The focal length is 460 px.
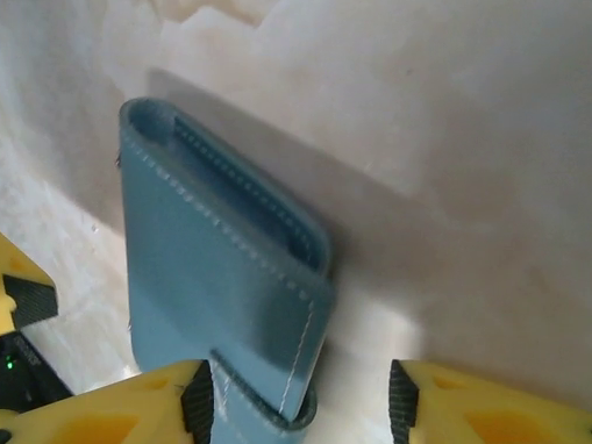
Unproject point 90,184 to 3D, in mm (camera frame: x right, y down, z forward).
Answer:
(-81, -15, 180)

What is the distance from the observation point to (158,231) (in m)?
0.114

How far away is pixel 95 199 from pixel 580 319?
16.7cm

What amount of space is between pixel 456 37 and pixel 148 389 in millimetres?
74

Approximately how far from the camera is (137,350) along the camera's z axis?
0.167m

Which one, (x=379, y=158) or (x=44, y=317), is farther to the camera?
(x=44, y=317)

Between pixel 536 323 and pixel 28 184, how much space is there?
24.2 centimetres

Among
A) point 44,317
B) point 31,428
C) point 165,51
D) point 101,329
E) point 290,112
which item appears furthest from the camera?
point 101,329

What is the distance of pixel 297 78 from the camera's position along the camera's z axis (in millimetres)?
90

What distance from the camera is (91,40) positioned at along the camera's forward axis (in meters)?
0.139

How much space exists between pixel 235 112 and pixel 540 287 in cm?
7.2

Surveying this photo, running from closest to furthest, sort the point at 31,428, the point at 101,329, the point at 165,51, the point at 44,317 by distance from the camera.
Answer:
1. the point at 31,428
2. the point at 165,51
3. the point at 44,317
4. the point at 101,329

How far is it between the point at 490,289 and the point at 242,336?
2.08 inches

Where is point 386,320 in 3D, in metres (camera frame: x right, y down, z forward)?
(0.019, 0.021, 0.097)

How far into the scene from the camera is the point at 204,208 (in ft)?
0.312

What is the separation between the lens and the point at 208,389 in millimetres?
91

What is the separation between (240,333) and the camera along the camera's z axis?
10.2cm

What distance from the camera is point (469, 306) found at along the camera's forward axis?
82mm

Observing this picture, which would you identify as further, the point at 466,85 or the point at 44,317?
the point at 44,317

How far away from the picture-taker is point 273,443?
0.353 ft

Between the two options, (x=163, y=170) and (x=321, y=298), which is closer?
(x=321, y=298)

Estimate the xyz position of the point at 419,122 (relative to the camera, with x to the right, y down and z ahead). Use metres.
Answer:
(0.021, -0.017, 0.076)
